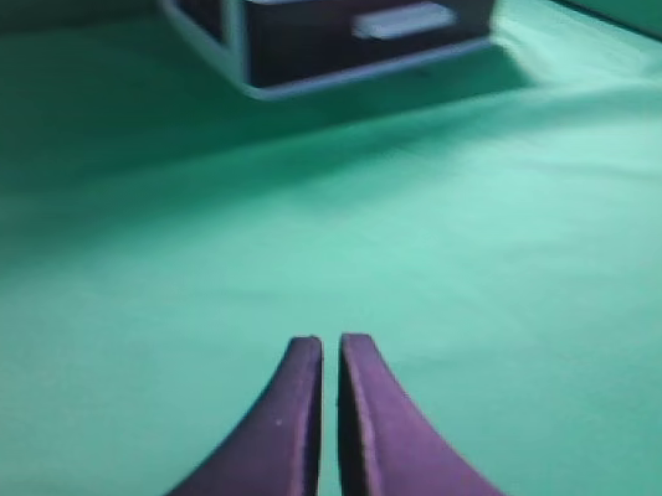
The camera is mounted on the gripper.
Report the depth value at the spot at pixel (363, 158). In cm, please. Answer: Around 52.8 centimeters.
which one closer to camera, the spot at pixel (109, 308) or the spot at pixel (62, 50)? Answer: The spot at pixel (109, 308).
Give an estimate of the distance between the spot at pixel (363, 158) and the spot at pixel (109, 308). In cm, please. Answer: roughly 25.0 centimeters
